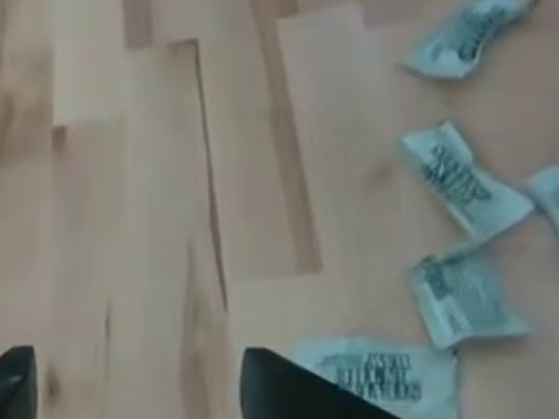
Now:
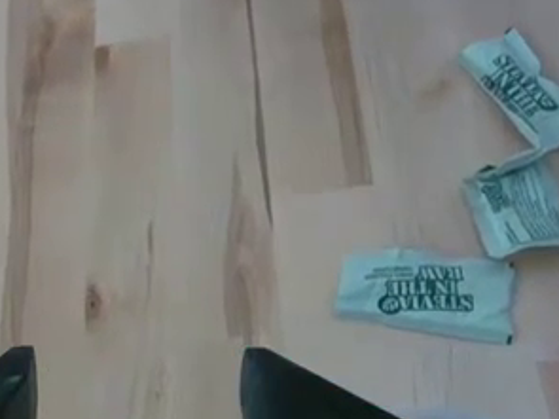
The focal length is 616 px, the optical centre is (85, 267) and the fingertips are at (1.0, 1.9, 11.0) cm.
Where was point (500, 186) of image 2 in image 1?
[442, 275]
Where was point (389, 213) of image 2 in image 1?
[338, 300]
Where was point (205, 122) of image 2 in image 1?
[160, 204]
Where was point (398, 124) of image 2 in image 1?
[344, 211]
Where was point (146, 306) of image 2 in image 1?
[104, 392]
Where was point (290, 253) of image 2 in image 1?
[245, 339]
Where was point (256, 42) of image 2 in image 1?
[208, 127]
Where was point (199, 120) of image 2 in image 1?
[154, 203]
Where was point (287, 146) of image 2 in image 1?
[239, 231]
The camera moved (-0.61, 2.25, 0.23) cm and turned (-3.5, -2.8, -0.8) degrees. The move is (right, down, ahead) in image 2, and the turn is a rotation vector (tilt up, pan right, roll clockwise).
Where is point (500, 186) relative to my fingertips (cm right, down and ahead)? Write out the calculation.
Same point in image 1: (442, 275)
Lens distortion: small
With the camera's turn undone = (442, 275) rotated by (3.5, 2.8, 0.8) degrees = (484, 242)
Disparity in y = 242 − 186 = 56 px
Pixels from centre = 242 − 267 = -25 px
Depth = (focal length × move down − pixels from centre × move ahead) ÷ disparity = (616 × 2.25 − (-25) × 0.23) ÷ 56 = (1386 − (-5.75)) ÷ 56 = 1391.75 ÷ 56 = 24.9 cm
Right of the camera ≈ 17.0 cm
Down from the camera ≈ -3.3 cm
Offset = (right, down, depth) − fingertips = (17.0, -3.3, 24.9) − (1.0, 1.9, 11.0) = (16.0, -5.2, 13.9) cm
Between the fingers? no
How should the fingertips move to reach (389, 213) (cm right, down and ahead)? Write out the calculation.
Same point in image 1: (338, 300)
Lens distortion: small
With the camera's turn undone = (338, 300) rotated by (3.5, 2.8, 0.8) degrees = (373, 266)
Disparity in y = 266 − 213 = 53 px
Pixels from centre = 266 − 267 = -1 px
Depth = (focal length × move down − pixels from centre × move ahead) ÷ disparity = (616 × 2.25 − (-1) × 0.23) ÷ 53 = (1386 − (-0.23)) ÷ 53 = 1386.23 ÷ 53 = 26.2 cm
Right of the camera ≈ 13.1 cm
Down from the camera ≈ -2.3 cm
Offset = (right, down, depth) − fingertips = (13.1, -2.3, 26.2) − (1.0, 1.9, 11.0) = (12.1, -4.2, 15.2) cm
Between the fingers? no
